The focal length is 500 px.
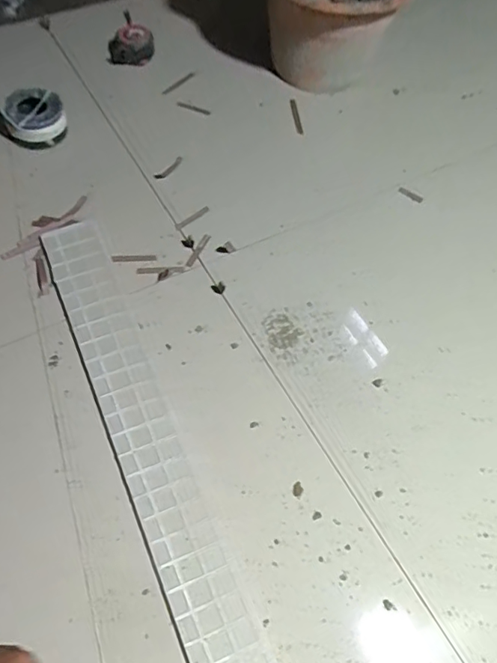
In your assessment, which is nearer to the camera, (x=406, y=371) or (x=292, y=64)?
(x=406, y=371)

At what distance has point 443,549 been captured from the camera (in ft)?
1.692

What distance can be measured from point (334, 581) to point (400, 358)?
0.278m

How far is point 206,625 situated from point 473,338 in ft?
1.534

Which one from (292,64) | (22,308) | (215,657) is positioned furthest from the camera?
(292,64)

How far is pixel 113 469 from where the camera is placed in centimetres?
51.5

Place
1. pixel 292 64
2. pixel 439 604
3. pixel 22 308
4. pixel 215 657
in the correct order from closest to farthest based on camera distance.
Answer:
pixel 215 657
pixel 439 604
pixel 22 308
pixel 292 64

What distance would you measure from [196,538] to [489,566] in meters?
0.306

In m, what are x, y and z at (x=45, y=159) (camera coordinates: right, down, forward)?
(-0.309, -0.259, 0.773)

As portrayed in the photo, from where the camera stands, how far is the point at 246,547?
1.613 ft

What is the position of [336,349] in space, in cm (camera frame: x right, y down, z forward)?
(10.8, 2.5, 62.7)

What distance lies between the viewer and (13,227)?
0.665 meters

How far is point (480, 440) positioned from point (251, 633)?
336 mm

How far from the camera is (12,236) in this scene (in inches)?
25.90

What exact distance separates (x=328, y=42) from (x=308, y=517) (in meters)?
0.673

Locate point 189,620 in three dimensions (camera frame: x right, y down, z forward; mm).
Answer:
(-56, 274, 448)

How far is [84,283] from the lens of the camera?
623mm

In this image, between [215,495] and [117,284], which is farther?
[117,284]

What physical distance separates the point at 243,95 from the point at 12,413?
1.957 feet

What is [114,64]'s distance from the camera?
812 mm

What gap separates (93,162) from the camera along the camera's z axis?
822 mm

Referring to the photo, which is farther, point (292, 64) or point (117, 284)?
point (292, 64)

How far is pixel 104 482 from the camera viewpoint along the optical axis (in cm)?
50.9
